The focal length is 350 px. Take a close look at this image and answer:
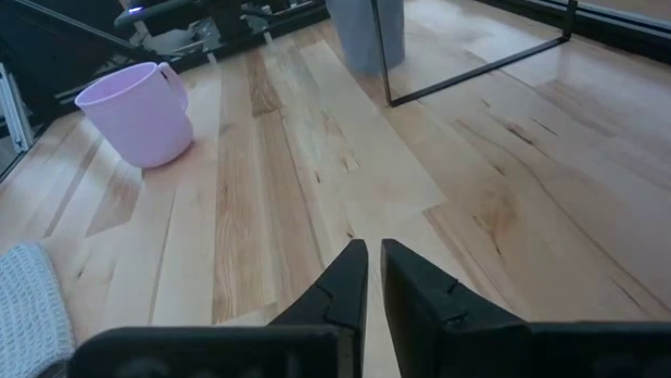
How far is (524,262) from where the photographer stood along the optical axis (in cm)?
19.6

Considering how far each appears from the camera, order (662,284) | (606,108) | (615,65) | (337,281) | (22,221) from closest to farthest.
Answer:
1. (337,281)
2. (662,284)
3. (606,108)
4. (615,65)
5. (22,221)

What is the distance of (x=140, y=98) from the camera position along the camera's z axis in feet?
1.14

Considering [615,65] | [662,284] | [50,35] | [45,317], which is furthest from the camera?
[50,35]

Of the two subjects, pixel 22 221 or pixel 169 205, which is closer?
pixel 169 205

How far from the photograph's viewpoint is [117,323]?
0.24 meters

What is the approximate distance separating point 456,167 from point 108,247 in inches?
12.03

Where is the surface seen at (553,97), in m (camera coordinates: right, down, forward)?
(0.188, -0.079, 0.300)

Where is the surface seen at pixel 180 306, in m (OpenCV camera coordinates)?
(-0.106, 0.080, 0.239)

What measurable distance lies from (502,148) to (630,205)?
3.56 inches

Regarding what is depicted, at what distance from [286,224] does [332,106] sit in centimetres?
17.1

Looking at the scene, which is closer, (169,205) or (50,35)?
(169,205)

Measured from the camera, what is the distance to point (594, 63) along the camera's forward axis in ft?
1.05

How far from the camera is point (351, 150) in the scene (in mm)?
322

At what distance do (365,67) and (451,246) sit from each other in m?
0.28

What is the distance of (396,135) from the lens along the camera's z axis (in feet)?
1.05

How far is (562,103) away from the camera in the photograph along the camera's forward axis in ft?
0.95

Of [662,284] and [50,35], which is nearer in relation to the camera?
[662,284]

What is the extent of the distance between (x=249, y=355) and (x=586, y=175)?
0.26 meters

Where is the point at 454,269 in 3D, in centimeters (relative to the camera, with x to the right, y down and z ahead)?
(7.0, 4.7, 20.5)

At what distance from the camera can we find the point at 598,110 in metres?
0.27

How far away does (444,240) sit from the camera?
22.2cm

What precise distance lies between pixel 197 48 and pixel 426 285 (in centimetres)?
70.8
